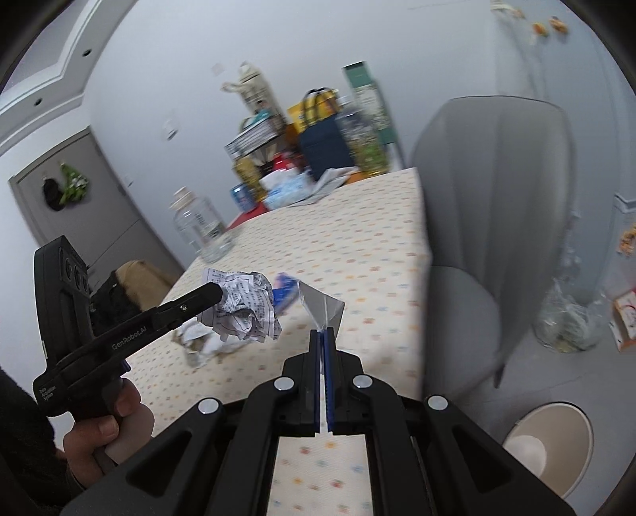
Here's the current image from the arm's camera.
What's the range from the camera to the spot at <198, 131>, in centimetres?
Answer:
104.6 centimetres.
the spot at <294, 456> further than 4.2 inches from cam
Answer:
Yes.
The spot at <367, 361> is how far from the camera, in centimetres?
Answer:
22.8 centimetres.
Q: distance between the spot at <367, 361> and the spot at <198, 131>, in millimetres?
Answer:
1369 millimetres.
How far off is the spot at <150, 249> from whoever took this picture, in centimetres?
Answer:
171.0 centimetres.
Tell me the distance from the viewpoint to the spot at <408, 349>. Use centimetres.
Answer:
22.1 centimetres.
